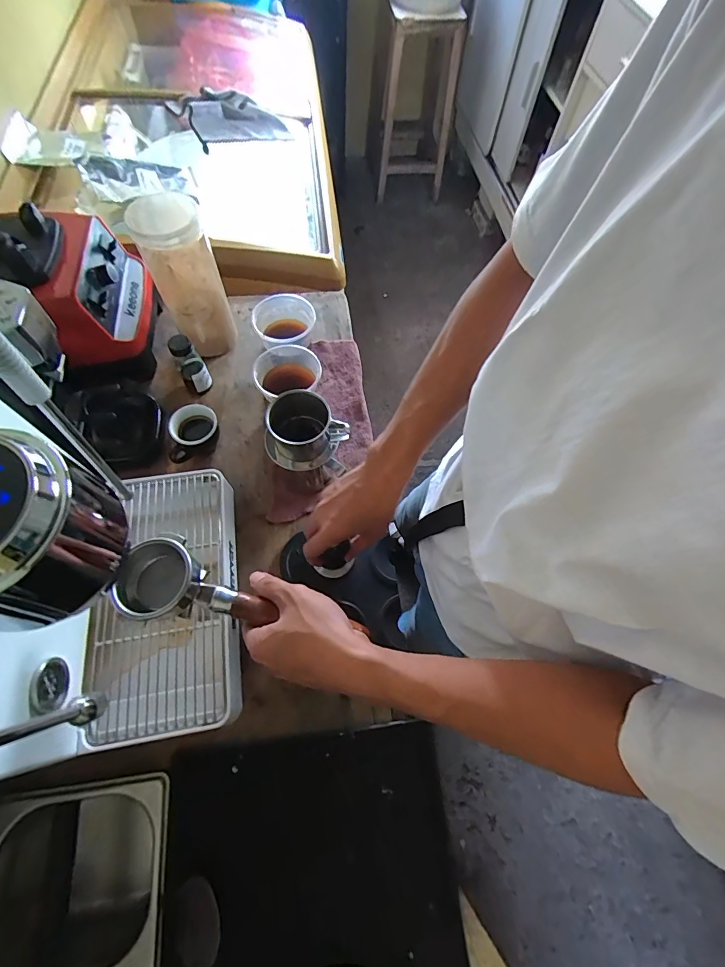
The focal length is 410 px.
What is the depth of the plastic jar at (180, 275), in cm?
61.1
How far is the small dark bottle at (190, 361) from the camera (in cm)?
62.0
